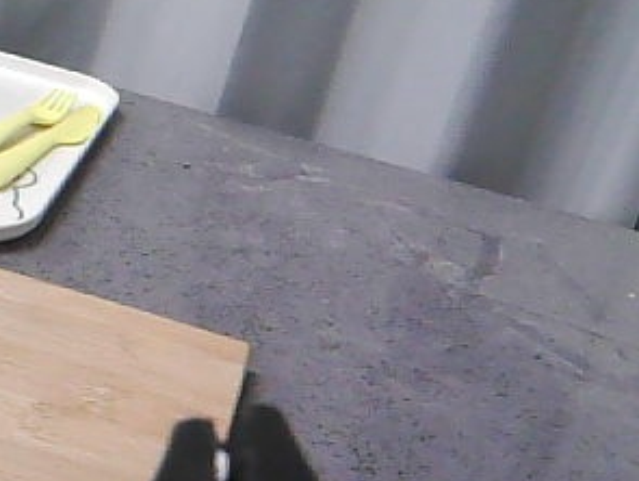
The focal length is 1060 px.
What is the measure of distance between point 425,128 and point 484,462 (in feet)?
1.230

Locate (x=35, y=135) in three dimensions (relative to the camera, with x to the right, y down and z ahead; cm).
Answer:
(-17.4, -6.5, 64.2)

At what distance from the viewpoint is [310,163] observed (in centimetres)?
74.7

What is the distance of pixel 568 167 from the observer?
82.0 centimetres

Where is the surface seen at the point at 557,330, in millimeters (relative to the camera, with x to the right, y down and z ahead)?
(132, 50, 615)

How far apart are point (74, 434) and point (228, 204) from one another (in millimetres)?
282

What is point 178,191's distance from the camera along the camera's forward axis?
0.641 metres

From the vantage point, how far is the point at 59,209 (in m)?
0.576

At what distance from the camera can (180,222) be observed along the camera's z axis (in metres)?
0.605

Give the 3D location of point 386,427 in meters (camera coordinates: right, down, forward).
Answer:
(0.029, 0.082, 0.477)

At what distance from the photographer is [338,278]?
0.597 m

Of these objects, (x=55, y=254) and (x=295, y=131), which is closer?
(x=55, y=254)

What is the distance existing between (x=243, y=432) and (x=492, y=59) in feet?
2.284

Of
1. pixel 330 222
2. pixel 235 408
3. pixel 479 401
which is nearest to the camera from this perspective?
pixel 235 408

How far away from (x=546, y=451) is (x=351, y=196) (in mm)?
262

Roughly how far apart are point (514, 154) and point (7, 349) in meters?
0.505

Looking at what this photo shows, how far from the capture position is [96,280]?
0.518 meters

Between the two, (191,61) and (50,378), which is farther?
(191,61)

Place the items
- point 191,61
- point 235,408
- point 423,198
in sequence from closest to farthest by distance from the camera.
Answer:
point 235,408
point 423,198
point 191,61

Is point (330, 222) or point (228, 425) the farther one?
point (330, 222)

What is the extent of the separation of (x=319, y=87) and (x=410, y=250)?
208 mm

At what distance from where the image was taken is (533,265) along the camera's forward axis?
2.271 ft

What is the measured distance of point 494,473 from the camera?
0.470 m
